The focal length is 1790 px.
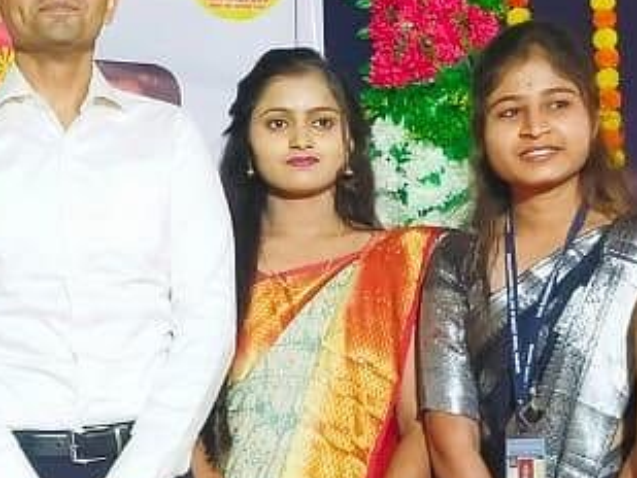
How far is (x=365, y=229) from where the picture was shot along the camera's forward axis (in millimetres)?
3497

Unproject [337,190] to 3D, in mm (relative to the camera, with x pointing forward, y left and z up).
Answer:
(3544, -34, 95)

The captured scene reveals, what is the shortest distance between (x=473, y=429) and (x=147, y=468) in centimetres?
66

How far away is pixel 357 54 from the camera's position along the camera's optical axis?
4509 mm

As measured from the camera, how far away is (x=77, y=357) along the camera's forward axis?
294 cm

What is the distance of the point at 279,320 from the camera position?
132 inches

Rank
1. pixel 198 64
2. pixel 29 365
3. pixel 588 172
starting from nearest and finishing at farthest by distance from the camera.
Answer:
pixel 29 365, pixel 588 172, pixel 198 64

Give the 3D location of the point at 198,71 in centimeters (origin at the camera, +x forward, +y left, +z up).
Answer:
(436, 29, 41)

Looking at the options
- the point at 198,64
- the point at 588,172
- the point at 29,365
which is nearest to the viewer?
the point at 29,365

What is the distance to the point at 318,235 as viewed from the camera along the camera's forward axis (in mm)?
3457

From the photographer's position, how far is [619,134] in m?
4.74

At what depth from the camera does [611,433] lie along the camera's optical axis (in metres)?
3.24

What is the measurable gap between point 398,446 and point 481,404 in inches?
6.6

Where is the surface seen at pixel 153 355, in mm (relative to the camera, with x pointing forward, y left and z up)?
(3007, 277, -197)

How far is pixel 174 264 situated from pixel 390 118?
4.99ft

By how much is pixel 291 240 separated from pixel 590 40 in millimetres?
1597

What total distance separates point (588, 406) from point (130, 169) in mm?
914

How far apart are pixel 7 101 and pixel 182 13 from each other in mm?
1323

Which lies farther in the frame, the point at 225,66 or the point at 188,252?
the point at 225,66

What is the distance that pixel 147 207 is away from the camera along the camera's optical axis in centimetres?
306

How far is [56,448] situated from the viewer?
9.45 feet

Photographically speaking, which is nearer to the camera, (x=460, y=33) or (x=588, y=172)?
(x=588, y=172)
